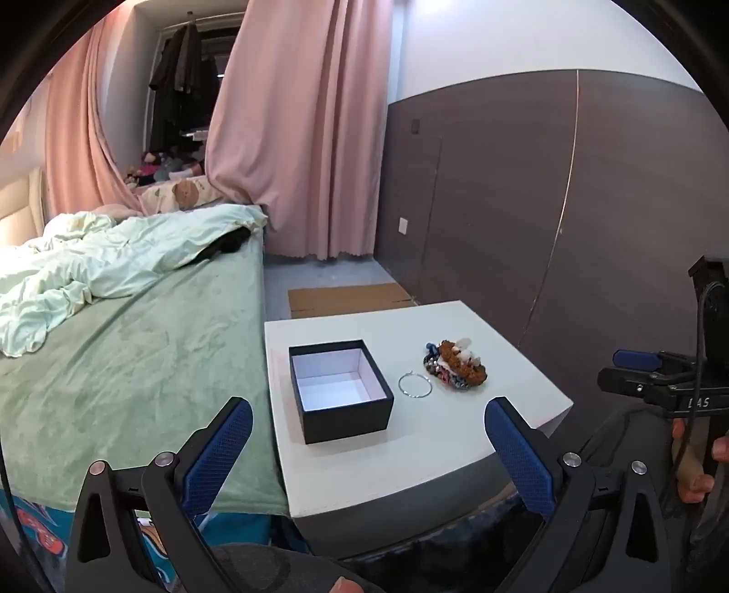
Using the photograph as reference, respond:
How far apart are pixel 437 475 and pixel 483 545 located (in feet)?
1.64

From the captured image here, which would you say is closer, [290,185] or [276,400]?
[276,400]

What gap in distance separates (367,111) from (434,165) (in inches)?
27.27

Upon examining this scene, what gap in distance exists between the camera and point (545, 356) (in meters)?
0.77

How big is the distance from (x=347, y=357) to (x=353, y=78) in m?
1.78

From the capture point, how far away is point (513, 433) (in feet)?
0.27

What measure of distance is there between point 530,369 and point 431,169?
117.3cm

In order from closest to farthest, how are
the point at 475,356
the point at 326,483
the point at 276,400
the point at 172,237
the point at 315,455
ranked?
the point at 326,483 → the point at 315,455 → the point at 276,400 → the point at 475,356 → the point at 172,237

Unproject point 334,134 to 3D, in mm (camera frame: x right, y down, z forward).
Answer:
(-204, -1145, 1483)

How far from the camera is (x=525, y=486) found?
0.07 metres

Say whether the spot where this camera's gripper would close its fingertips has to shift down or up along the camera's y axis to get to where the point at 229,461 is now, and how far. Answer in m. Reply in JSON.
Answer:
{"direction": "down", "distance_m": 0.020}

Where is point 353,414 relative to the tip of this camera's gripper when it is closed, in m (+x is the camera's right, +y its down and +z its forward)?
(-0.014, 0.070, 0.158)

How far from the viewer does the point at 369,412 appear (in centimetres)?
29.4

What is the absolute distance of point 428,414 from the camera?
349 millimetres

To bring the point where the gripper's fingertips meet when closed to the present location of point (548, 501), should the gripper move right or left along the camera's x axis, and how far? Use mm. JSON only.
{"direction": "right", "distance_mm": 53}

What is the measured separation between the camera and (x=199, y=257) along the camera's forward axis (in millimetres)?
729

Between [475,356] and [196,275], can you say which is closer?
[475,356]

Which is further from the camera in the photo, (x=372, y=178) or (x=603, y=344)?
(x=372, y=178)

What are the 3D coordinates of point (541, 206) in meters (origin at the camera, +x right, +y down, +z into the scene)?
(0.550, -0.347, 0.710)

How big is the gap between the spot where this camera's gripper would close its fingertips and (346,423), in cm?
18.3

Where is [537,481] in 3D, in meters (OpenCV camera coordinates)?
(0.052, 0.050, 0.064)

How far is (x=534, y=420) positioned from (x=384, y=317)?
0.34 metres

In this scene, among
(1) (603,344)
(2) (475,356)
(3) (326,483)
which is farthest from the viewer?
(1) (603,344)

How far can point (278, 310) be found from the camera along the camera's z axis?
1.38 m

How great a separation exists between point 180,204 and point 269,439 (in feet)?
5.97

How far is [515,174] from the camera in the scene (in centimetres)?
77.7

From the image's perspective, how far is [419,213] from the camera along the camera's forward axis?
1.43m
